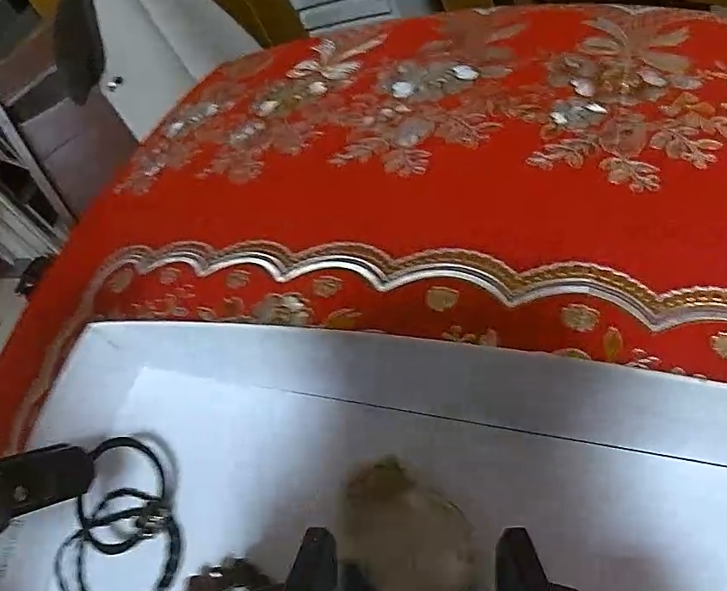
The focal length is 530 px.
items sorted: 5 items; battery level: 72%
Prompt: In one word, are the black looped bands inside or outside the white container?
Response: Inside

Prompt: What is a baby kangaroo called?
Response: A joey

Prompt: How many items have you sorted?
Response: You have sorted 5 items.

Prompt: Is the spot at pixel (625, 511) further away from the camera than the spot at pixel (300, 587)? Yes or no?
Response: Yes.

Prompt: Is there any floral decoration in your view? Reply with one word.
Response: Yes

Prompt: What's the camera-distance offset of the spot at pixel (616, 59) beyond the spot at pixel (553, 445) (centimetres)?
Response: My estimate is 11.3 cm.

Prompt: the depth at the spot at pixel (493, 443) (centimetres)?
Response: Maybe 14.6 cm.

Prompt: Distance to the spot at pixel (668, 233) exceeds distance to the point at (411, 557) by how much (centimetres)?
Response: About 6.3 cm further away.

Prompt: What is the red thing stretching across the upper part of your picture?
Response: A red patterned tablecloth

